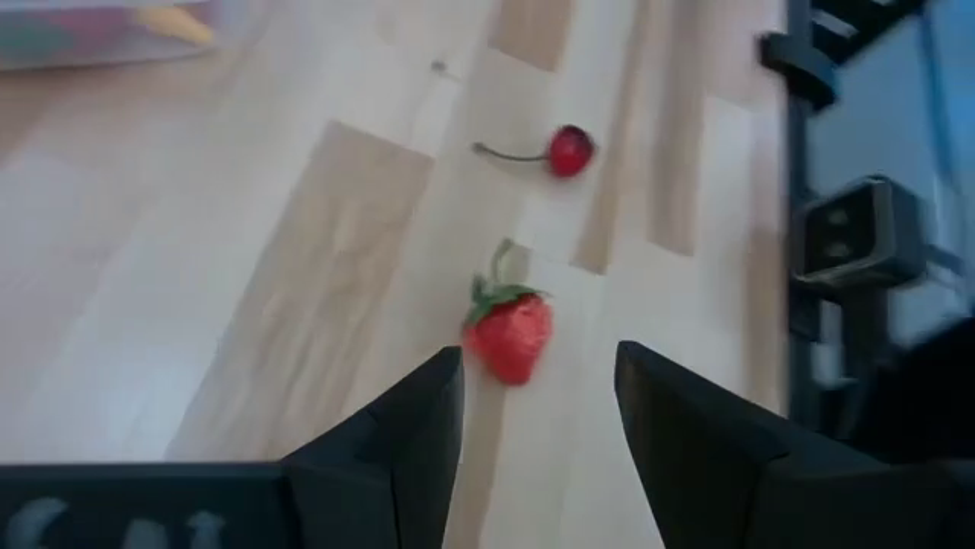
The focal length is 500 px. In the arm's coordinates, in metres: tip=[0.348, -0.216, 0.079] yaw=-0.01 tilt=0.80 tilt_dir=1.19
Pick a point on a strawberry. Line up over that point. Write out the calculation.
Strawberry: at (511, 331)
Going straight down, the gripper lands at: (442, 410)
Offset right in the picture ≈ 0.015 m
Offset up in the picture ≈ 0.024 m
Picture right, in the arm's axes = (cos(yaw), sin(yaw)) = (cos(-0.01), sin(-0.01)) = (1.000, -0.010)
Picture up, in the arm's axes = (-sin(yaw), cos(yaw)) = (0.010, 1.000)
Move = offset right · picture right + offset up · picture up = 0.015 · (1.000, -0.010) + 0.024 · (0.010, 1.000) = (0.015, 0.024) m
Goal = tip + move = (0.348, -0.216) + (0.015, 0.024) = (0.363, -0.192) m
Length of the move = √(0.015² + 0.024²) = 0.028 m
Already lined up (within 0.02 m)? 0.028 ≥ 0.02, so no
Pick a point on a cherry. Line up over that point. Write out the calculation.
Cherry: at (567, 151)
Going straight down, the gripper lands at: (442, 410)
Offset right in the picture ≈ 0.046 m
Offset up in the picture ≈ 0.109 m
Picture right, in the arm's axes = (cos(yaw), sin(yaw)) = (cos(-0.01), sin(-0.01)) = (1.000, -0.010)
Picture up, in the arm's axes = (-sin(yaw), cos(yaw)) = (0.010, 1.000)
Move = offset right · picture right + offset up · picture up = 0.046 · (1.000, -0.010) + 0.109 · (0.010, 1.000) = (0.047, 0.109) m
Goal = tip + move = (0.348, -0.216) + (0.047, 0.109) = (0.395, -0.107) m
Length of the move = √(0.047² + 0.109²) = 0.119 m
Already lined up (within 0.02 m)? 0.119 ≥ 0.02, so no
